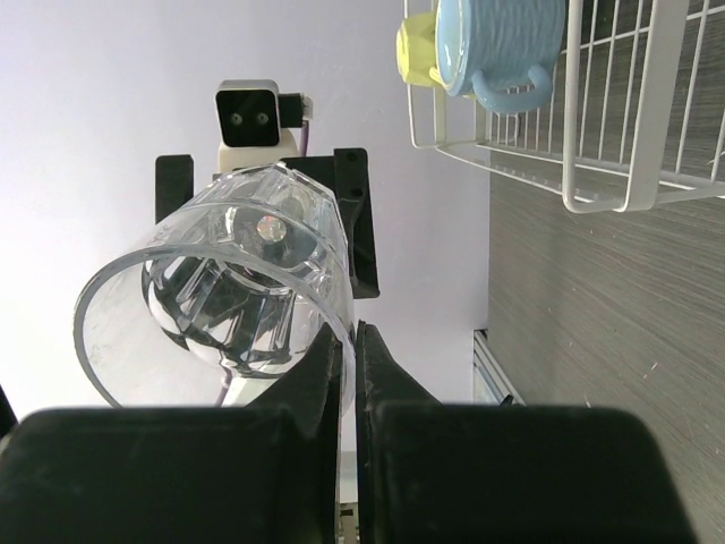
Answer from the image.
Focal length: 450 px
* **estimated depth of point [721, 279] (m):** 0.289
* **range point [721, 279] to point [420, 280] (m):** 0.554
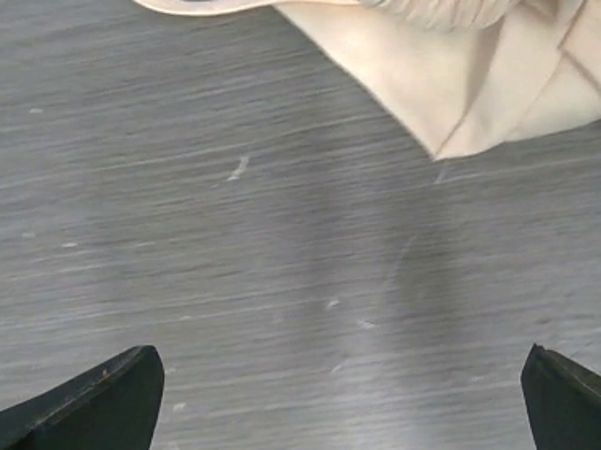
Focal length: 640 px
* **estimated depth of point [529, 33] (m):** 0.229
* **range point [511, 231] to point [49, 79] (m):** 0.221
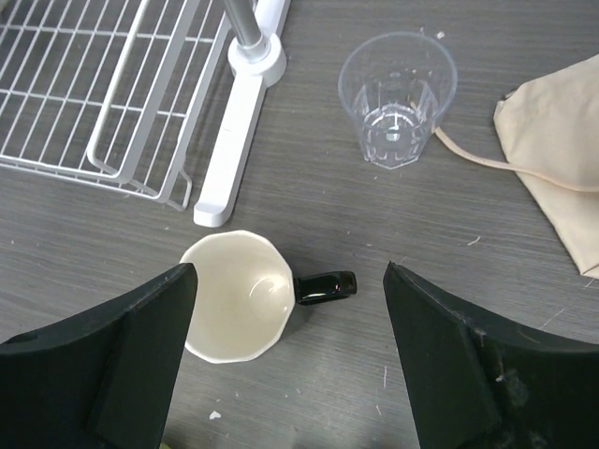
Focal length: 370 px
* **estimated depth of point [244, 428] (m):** 0.316
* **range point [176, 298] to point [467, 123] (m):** 0.315
